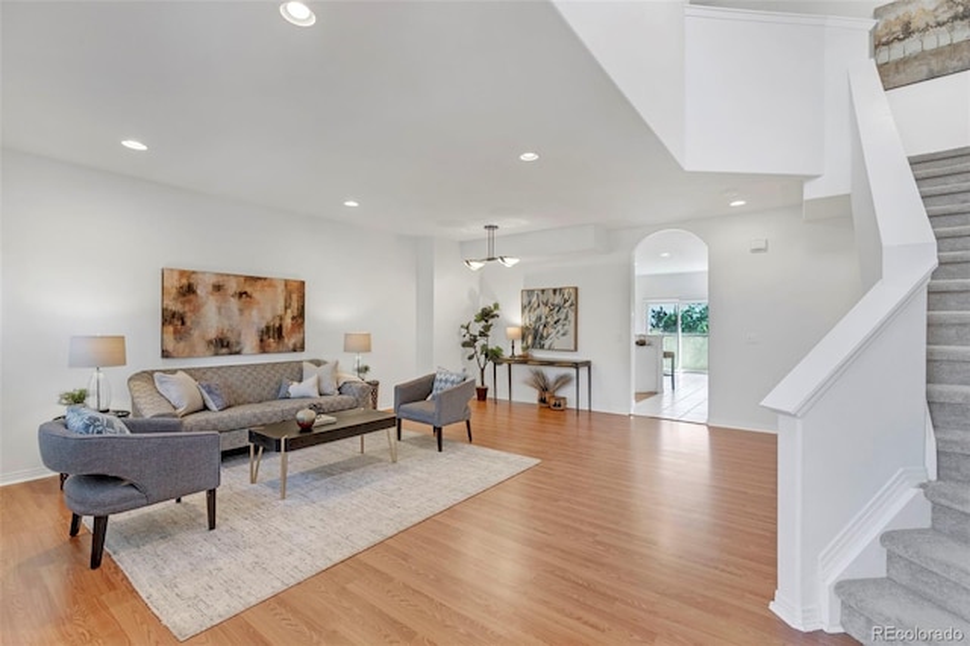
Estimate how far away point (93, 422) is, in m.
2.521
